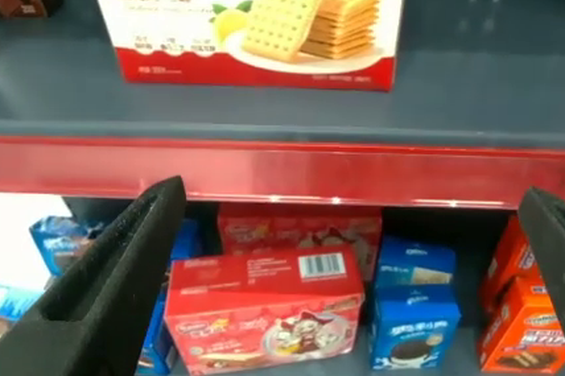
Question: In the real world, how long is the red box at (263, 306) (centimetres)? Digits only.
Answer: 22.3

